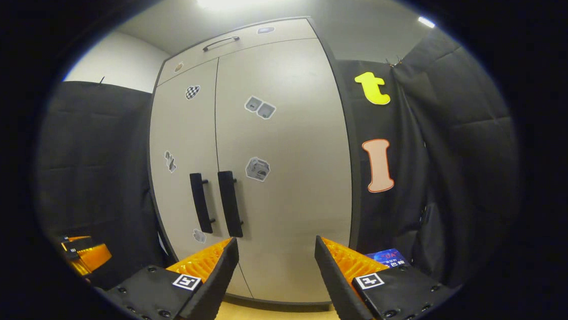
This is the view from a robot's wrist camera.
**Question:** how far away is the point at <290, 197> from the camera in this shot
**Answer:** 11.1 inches

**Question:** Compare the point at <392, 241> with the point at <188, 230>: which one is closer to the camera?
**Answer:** the point at <188, 230>

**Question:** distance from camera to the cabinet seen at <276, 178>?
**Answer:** 11.3 inches

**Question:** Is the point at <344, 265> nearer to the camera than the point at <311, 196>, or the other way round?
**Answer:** the point at <344, 265>

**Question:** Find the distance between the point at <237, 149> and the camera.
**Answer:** 11.9 inches

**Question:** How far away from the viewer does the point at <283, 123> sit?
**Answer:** 11.2 inches

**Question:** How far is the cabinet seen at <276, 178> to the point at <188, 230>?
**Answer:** 11.6 inches

